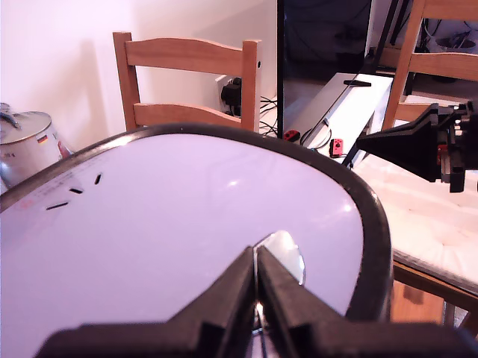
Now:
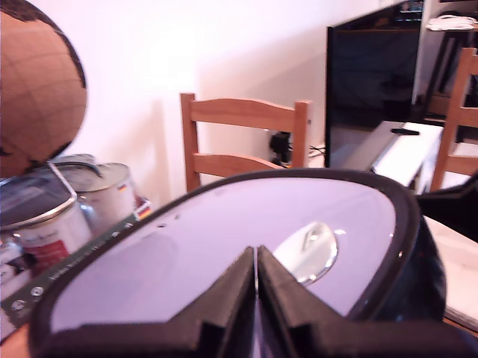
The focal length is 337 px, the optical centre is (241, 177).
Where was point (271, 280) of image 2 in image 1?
on the gripper
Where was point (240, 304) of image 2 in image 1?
on the gripper
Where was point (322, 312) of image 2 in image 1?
on the gripper
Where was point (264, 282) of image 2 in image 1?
on the gripper
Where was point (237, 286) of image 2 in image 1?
on the gripper
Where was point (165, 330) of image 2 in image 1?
on the gripper
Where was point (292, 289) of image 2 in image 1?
on the gripper
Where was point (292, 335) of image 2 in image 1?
on the gripper
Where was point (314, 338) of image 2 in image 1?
on the gripper
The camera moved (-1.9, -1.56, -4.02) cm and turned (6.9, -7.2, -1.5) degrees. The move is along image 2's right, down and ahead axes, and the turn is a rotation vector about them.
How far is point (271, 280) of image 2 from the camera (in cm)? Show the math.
Same point in image 1: it moves with the camera, so can't triangulate
Estimated depth ≈ 10.1 cm
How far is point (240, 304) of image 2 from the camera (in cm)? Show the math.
Same point in image 1: it moves with the camera, so can't triangulate
Estimated depth ≈ 9.1 cm
